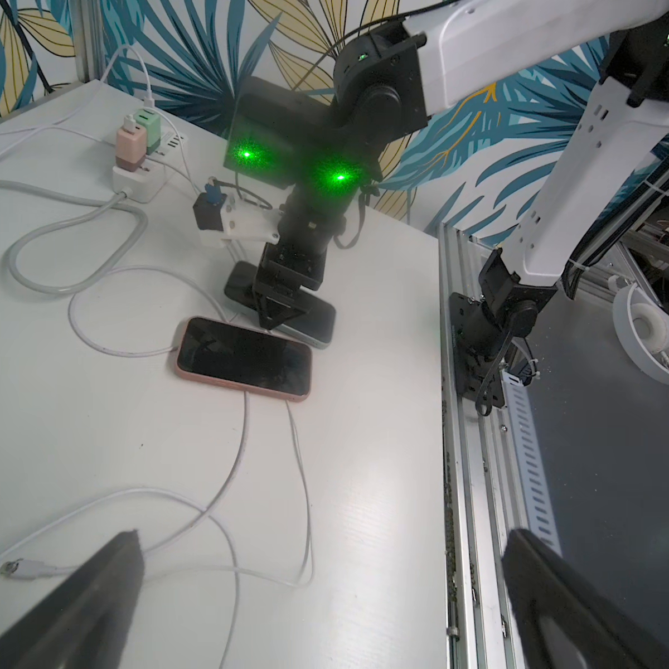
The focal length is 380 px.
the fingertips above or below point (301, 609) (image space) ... above
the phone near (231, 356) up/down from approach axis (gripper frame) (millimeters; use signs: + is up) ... -122
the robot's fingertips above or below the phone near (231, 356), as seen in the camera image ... below
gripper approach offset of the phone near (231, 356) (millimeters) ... 298
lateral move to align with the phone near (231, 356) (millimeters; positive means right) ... -100
